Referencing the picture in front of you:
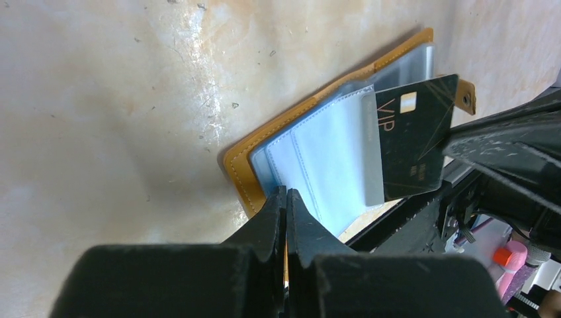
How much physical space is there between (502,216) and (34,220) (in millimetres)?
434

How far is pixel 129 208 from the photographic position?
112 millimetres

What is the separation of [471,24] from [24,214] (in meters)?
0.299

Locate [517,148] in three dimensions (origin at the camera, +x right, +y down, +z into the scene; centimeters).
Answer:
(13.1, -0.6, 15.9)

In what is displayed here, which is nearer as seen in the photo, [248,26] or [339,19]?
[248,26]

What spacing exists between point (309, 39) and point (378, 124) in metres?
0.062

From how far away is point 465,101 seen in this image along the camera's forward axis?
188 mm

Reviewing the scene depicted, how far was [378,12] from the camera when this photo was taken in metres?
0.158

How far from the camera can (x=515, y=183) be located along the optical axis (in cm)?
16.7

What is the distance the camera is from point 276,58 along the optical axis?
12.9 centimetres

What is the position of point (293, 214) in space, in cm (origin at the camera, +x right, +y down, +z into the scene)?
(0.3, 2.0, 10.3)

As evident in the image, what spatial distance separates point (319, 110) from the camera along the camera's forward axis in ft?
0.473

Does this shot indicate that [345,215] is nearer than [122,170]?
No

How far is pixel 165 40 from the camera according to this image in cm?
9.9

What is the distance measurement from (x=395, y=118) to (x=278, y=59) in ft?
0.249

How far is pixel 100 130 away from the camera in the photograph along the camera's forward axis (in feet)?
0.317

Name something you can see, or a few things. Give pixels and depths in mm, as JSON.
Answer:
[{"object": "blue sleeve", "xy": [331, 159], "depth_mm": 161}, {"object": "black credit card", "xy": [413, 142], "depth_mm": 170}]

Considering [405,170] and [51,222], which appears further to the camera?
[405,170]
